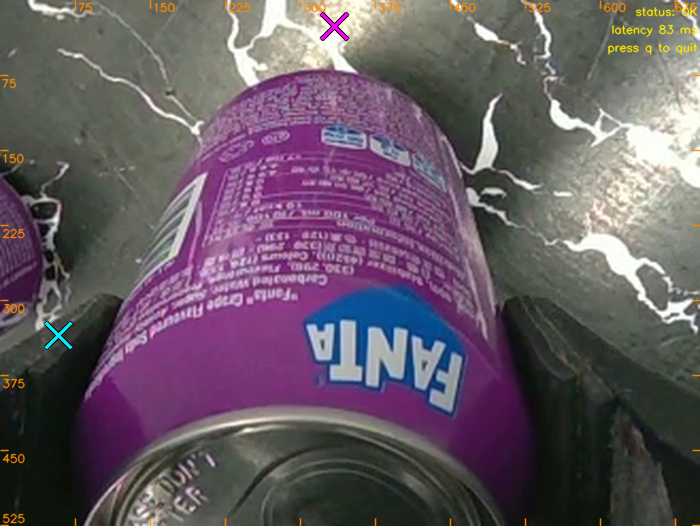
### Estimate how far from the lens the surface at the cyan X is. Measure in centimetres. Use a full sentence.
The camera sees the surface at the cyan X at a depth of 12.1 cm.

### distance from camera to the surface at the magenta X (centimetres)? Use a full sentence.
The surface at the magenta X sits 24.0 cm from the camera.

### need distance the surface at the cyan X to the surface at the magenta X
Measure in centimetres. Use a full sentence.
Measured point to point, the surface at the cyan X and the surface at the magenta X are 14.7 cm apart.

